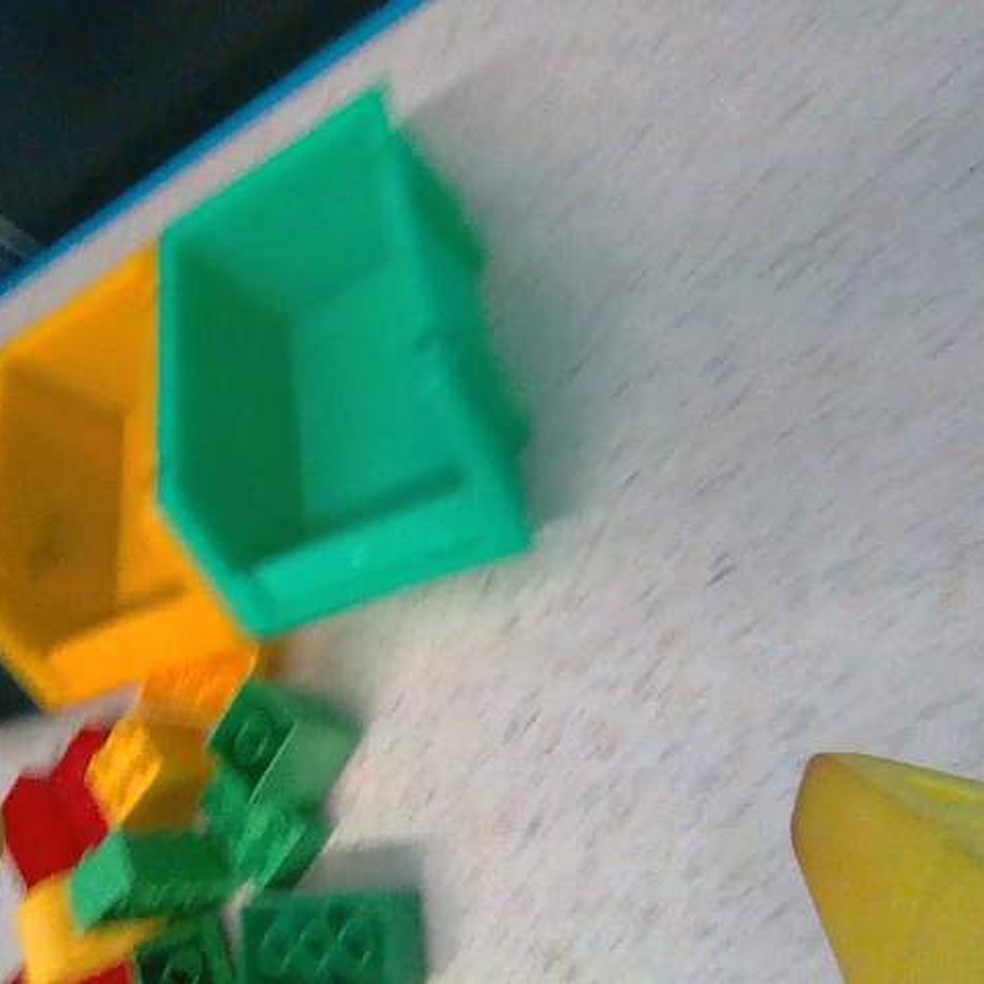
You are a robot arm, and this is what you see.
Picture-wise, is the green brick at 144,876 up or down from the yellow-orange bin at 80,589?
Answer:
down
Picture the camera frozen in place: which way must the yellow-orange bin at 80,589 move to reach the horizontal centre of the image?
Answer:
right
